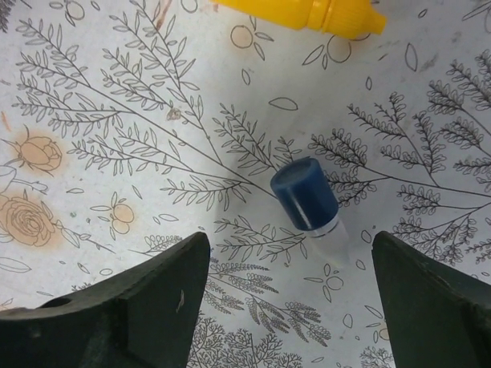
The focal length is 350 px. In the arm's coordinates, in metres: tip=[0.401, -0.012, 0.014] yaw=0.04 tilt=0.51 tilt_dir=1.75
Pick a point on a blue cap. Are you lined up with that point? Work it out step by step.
Blue cap: at (299, 184)
Where the gripper would land: (292, 228)
Gap right in the picture ≈ 0.005 m
Gap up in the picture ≈ 0.028 m
Picture right, in the arm's axes = (cos(yaw), sin(yaw)) = (cos(0.04), sin(0.04)) = (0.999, 0.040)
Picture up, in the arm's axes = (-sin(yaw), cos(yaw)) = (-0.040, 0.999)
Move = gap right × picture right + gap up × picture up = 0.005 × (0.999, 0.040) + 0.028 × (-0.040, 0.999) = (0.004, 0.028) m
Goal = tip + move = (0.401, -0.012) + (0.004, 0.028) = (0.405, 0.016) m
Length of the move = √(0.004² + 0.028²) = 0.028 m
Lined up (within 0.02 m)? 0.028 ≥ 0.02, so no
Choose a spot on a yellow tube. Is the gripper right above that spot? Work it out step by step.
Yellow tube: at (344, 18)
Where the gripper would land: (292, 228)
Gap right in the picture ≈ 0.019 m
Gap up in the picture ≈ 0.084 m
Picture right, in the arm's axes = (cos(yaw), sin(yaw)) = (cos(0.04), sin(0.04)) = (0.999, 0.040)
Picture up, in the arm's axes = (-sin(yaw), cos(yaw)) = (-0.040, 0.999)
Move = gap right × picture right + gap up × picture up = 0.019 × (0.999, 0.040) + 0.084 × (-0.040, 0.999) = (0.016, 0.085) m
Goal = tip + move = (0.401, -0.012) + (0.016, 0.085) = (0.417, 0.073) m
Length of the move = √(0.016² + 0.085²) = 0.086 m
Lined up (within 0.02 m)? 0.086 ≥ 0.02, so no
